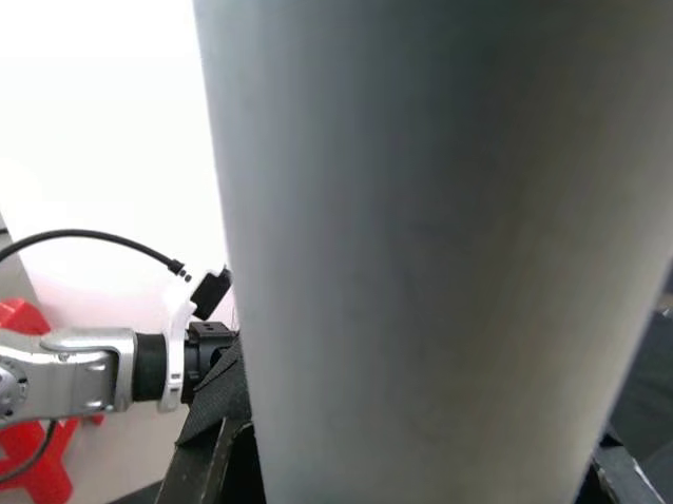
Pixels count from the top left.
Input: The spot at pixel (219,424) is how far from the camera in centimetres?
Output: 6.8 centimeters
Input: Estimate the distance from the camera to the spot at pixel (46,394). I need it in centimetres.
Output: 27.3 centimeters
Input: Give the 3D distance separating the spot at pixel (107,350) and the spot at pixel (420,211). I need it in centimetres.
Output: 30.7 centimeters
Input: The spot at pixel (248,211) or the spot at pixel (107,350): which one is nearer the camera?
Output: the spot at pixel (248,211)
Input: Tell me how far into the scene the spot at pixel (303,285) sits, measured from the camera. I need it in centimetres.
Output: 5.0 centimeters
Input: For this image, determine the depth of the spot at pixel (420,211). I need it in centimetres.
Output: 4.3 centimeters
